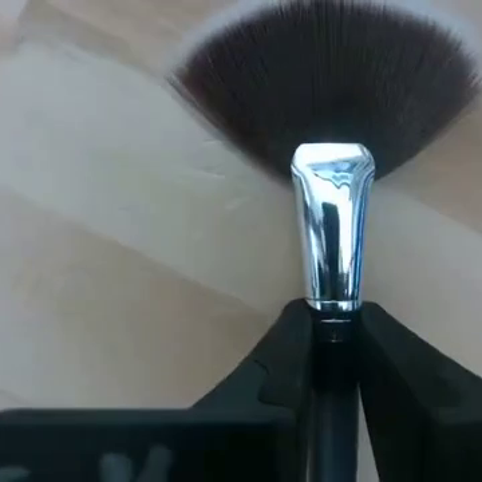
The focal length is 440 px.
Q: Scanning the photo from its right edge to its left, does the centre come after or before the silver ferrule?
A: after
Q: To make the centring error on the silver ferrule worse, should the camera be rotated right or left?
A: left
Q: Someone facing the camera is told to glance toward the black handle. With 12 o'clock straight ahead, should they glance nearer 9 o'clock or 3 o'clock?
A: 9 o'clock
